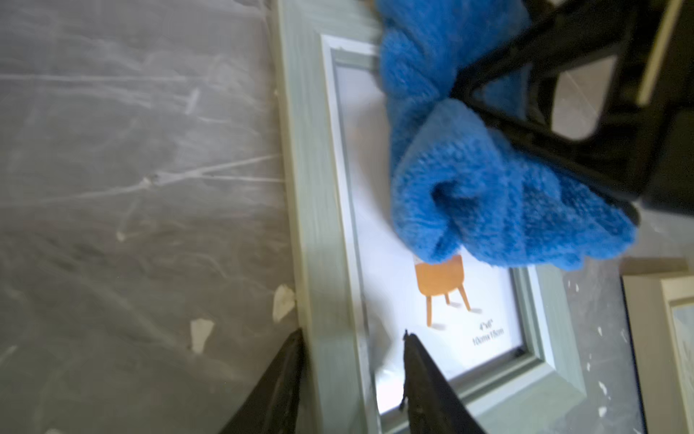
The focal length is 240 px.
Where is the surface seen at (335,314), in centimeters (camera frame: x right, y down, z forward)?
(-0.4, 3.7, 9.3)

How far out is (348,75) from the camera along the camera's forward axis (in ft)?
0.38

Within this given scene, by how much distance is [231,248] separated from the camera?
0.301 feet

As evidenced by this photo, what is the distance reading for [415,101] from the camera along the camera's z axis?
0.365 ft

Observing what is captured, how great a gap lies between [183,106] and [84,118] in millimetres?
29

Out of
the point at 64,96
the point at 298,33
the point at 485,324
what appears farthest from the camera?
the point at 485,324

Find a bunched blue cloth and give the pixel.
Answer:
(470, 195)

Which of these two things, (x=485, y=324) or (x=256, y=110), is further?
(x=485, y=324)

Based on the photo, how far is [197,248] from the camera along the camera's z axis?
0.09 meters

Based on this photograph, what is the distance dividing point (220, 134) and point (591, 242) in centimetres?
14.5

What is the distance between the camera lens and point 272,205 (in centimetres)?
9.9

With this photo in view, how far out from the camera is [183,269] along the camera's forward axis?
3.36 inches

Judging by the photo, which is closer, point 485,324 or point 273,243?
point 273,243

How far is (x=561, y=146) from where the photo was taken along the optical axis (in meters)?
0.08

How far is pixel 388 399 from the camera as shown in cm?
10.3

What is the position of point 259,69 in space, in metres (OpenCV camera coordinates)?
(-0.038, -0.058, 0.105)

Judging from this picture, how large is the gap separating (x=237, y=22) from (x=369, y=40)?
0.06 meters

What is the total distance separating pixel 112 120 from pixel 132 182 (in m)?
0.02
